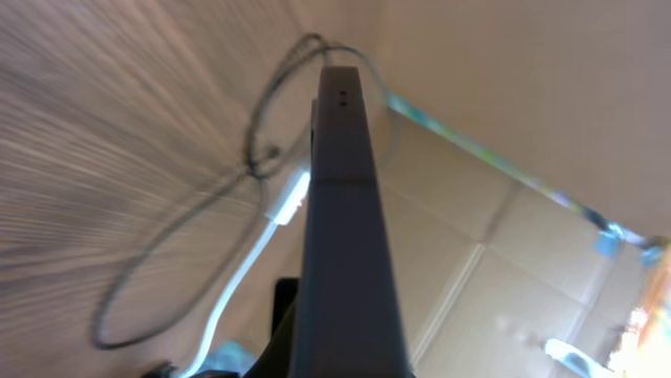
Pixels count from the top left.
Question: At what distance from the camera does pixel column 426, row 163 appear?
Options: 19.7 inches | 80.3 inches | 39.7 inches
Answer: 39.7 inches

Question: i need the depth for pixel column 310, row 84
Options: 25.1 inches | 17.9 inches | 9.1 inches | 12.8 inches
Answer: 17.9 inches

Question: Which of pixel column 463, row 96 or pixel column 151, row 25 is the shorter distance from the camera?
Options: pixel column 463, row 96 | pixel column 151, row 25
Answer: pixel column 151, row 25

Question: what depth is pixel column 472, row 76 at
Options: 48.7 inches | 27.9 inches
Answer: 27.9 inches

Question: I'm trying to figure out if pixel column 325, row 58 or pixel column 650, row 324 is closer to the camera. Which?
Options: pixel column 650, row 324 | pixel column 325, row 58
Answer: pixel column 325, row 58

